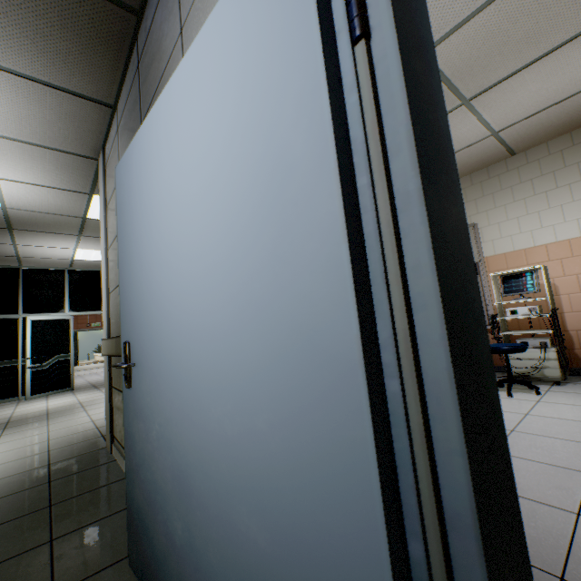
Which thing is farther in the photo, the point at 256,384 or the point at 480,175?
the point at 480,175

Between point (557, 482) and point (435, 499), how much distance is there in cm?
196

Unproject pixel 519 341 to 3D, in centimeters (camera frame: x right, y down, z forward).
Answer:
(306, 68, 388)

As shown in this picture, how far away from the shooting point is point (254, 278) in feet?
2.39

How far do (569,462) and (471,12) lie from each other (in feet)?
10.8

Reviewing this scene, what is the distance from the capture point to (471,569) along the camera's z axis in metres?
0.47

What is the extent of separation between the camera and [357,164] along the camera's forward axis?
1.94 ft

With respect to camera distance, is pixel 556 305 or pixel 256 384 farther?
pixel 556 305

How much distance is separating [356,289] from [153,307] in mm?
961

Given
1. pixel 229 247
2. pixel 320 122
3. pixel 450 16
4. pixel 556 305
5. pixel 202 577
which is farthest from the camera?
pixel 556 305

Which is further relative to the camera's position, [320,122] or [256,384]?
[256,384]

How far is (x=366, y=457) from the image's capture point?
0.50m

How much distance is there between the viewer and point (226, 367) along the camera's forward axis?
0.81 m

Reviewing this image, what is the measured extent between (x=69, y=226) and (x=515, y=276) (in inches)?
289

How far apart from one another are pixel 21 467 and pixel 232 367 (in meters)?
3.51

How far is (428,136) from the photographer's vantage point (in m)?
0.58

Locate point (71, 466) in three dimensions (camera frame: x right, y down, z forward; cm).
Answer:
(-204, 163, 270)

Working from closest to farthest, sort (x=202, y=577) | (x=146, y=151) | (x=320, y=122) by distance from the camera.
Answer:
(x=320, y=122)
(x=202, y=577)
(x=146, y=151)

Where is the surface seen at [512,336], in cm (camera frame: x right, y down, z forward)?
(344, 71, 450)

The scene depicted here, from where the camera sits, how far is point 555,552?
48.9 inches

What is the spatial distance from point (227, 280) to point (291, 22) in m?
0.62

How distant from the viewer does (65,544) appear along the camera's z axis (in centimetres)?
163

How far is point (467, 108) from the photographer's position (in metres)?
3.29
